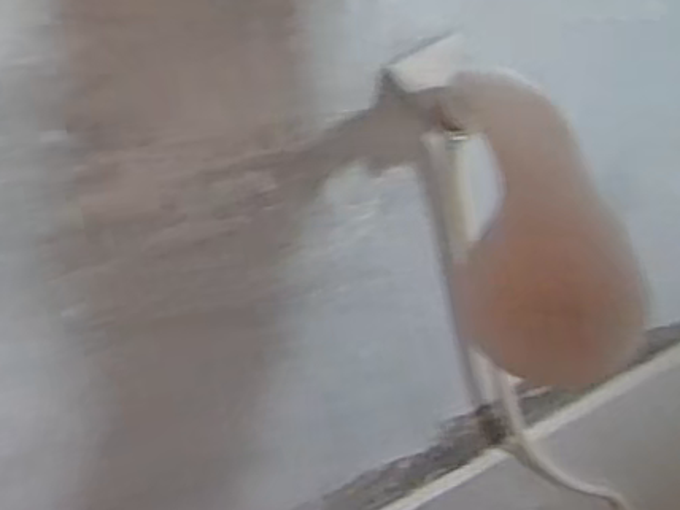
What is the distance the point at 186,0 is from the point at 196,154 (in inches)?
3.58

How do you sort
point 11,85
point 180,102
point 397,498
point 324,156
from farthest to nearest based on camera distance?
point 397,498, point 324,156, point 180,102, point 11,85

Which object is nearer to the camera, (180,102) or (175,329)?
(180,102)

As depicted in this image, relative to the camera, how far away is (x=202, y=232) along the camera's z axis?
510 millimetres

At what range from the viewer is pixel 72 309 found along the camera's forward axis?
51.2 centimetres

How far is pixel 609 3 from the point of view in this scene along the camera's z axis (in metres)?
0.694

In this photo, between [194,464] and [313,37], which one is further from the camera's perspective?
[194,464]

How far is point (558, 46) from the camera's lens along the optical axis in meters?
0.749

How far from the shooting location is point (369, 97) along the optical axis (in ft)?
1.580

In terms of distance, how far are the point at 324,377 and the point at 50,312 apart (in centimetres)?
23.1

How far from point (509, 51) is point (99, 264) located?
43.4 centimetres

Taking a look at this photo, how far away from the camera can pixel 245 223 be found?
1.706ft

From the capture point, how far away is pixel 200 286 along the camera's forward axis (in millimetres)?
555

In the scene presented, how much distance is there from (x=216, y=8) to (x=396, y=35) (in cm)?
9.7

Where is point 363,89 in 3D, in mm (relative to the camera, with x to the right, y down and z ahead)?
(12, -87, 478)

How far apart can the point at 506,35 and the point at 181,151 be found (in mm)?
406

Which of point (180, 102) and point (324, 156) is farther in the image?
point (324, 156)

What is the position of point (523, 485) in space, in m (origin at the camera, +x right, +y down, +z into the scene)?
(0.266, 0.334, 1.307)

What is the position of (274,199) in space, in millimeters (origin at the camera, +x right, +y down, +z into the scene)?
(-36, -31, 515)

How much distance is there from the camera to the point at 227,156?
476 millimetres

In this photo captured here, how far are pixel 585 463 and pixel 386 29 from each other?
0.999 metres

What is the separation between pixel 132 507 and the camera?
699 millimetres

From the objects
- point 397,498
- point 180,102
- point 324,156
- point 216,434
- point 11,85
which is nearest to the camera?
point 11,85
